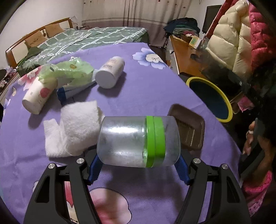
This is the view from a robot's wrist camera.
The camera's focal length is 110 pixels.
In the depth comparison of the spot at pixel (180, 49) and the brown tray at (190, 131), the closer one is the brown tray at (190, 131).
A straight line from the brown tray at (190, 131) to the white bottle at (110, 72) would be 18 cm long.
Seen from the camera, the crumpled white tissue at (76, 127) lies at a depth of 12 cm.
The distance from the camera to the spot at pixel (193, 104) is 21 cm.
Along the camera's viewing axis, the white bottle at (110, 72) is 18 cm out.
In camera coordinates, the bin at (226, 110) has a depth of 32 cm.
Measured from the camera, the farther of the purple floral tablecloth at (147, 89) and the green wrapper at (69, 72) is the purple floral tablecloth.
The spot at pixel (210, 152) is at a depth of 15 cm.
